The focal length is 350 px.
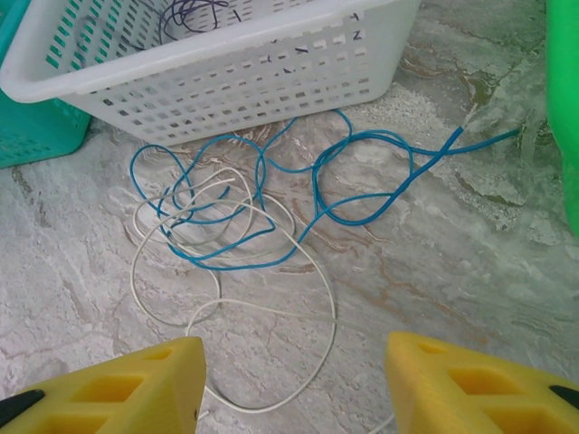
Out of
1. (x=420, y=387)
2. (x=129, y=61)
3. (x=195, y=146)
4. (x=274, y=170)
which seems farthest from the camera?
(x=195, y=146)

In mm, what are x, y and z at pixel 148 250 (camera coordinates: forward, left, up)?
(253, 102, -23)

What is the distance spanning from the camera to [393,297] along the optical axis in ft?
0.637

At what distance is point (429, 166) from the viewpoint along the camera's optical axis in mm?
220

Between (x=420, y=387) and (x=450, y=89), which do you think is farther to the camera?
(x=450, y=89)

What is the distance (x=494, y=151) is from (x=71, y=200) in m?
0.324

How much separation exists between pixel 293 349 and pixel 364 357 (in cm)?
3.9

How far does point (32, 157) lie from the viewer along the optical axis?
32.4 centimetres

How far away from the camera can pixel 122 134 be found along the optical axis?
1.046 ft

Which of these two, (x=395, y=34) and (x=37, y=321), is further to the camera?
(x=37, y=321)

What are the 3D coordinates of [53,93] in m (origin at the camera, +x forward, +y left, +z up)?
(0.187, 0.127, 0.066)

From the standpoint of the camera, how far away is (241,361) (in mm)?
201

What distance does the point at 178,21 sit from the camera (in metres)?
0.355

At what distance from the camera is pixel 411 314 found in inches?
7.39

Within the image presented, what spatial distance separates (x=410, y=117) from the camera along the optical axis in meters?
0.243
